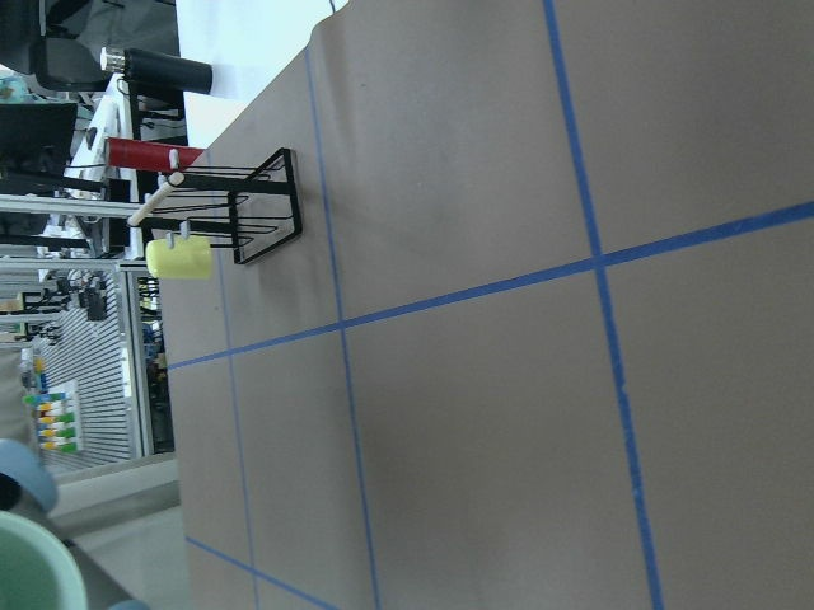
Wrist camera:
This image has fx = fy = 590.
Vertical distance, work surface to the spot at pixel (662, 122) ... 0.000 metres
